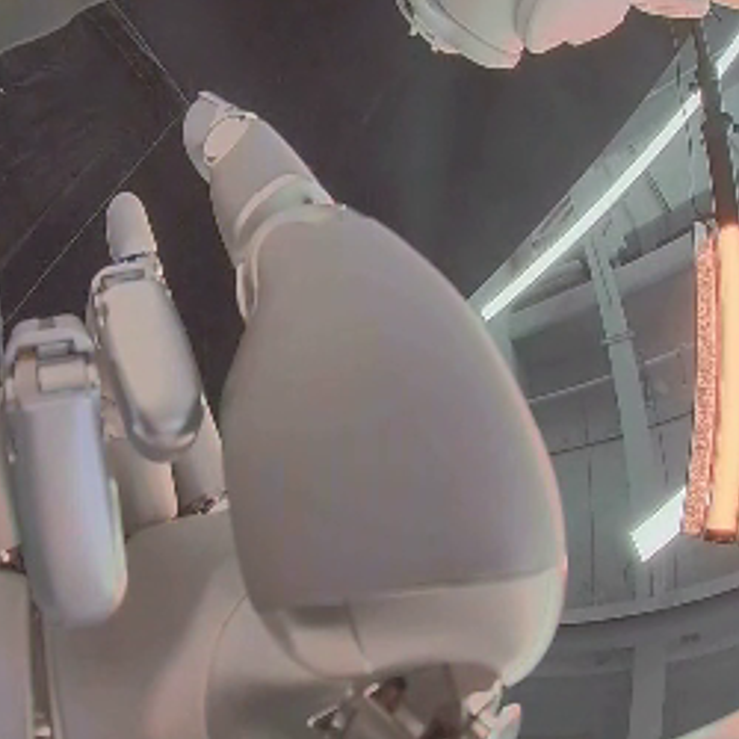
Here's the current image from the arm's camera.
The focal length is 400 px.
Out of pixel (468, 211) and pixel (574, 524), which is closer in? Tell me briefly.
Weighing pixel (468, 211) against pixel (574, 524) for camera distance, the nearer is pixel (468, 211).
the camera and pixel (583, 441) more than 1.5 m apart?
Yes
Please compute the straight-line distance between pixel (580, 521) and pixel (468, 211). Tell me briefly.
The Euclidean distance from pixel (580, 521) to pixel (468, 211) measures 2.48 m.
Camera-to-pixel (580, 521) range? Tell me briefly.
Pixel (580, 521) sits 2.86 m from the camera.
